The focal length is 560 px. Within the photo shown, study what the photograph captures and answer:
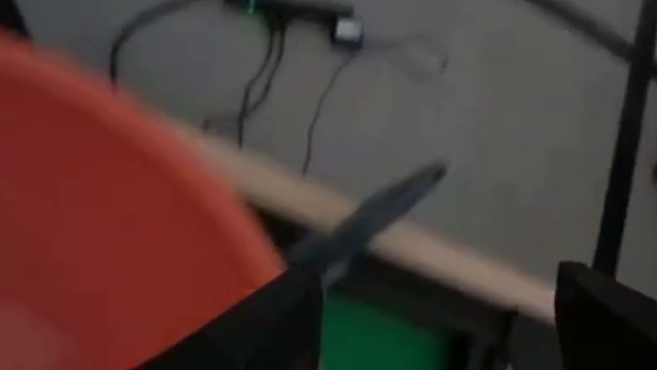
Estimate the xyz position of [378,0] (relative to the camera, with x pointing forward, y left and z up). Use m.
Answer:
(1.325, -0.122, 0.439)

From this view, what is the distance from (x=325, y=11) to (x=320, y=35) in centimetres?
6.1

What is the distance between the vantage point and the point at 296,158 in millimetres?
1172

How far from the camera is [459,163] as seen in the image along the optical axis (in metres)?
1.278

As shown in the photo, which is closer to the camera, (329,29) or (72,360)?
(72,360)

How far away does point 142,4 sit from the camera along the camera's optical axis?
1164 millimetres

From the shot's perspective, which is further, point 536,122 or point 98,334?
point 536,122

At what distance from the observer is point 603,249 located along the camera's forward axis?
4.368 ft

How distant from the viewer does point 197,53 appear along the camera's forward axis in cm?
116.8

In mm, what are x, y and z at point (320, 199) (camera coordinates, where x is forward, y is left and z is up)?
(245, 3, -6)

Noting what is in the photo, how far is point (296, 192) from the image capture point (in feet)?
0.799

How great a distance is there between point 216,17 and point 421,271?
106.9 centimetres

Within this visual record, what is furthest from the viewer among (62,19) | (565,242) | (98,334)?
(565,242)

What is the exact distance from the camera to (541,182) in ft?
4.370

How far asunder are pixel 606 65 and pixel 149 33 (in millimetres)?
1177

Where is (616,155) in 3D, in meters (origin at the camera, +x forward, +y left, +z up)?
(1.417, -0.770, 0.080)

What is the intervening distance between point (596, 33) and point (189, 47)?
3.596ft

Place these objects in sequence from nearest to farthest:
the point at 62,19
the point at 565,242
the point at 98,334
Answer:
the point at 98,334
the point at 62,19
the point at 565,242

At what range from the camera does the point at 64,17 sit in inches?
43.89

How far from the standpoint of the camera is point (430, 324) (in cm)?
24.5

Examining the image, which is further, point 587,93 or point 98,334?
point 587,93

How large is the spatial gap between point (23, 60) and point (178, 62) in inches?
40.94

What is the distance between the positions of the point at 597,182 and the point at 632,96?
298 millimetres
